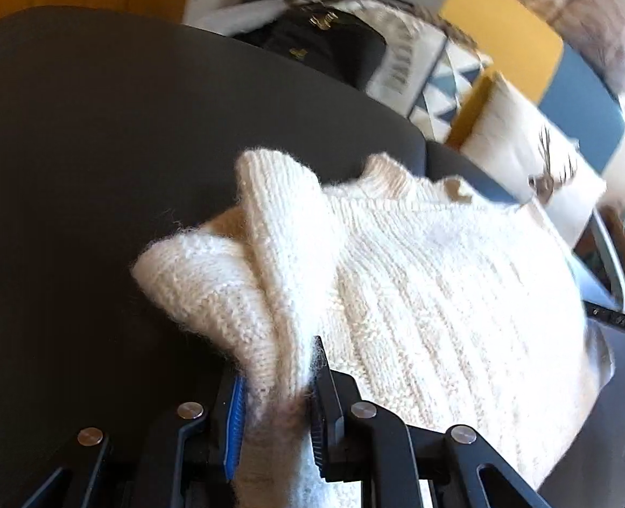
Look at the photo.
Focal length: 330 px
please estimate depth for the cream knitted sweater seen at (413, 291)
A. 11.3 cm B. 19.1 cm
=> B
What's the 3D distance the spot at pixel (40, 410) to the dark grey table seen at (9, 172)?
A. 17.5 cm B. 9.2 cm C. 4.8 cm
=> A
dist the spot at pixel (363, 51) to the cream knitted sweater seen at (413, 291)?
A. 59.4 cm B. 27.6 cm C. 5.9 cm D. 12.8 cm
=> A
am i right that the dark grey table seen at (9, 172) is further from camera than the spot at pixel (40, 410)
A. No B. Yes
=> B
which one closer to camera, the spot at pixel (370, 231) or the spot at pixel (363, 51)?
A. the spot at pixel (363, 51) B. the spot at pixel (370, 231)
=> B
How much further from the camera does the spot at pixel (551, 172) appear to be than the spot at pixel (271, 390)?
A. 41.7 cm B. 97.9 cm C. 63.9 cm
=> C
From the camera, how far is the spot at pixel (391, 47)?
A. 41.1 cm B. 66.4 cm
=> B
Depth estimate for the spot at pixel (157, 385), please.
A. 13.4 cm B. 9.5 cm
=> A
